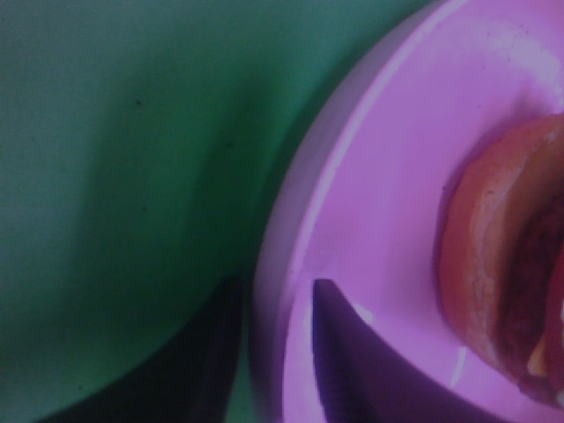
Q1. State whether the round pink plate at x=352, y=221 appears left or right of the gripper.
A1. Going by the photo, right.

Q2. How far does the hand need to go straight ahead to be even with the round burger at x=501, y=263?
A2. 0.020 m ahead.

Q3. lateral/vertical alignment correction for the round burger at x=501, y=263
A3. About 0.069 m to the right and 0.003 m up.

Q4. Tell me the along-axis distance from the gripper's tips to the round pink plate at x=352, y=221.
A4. About 0.012 m.

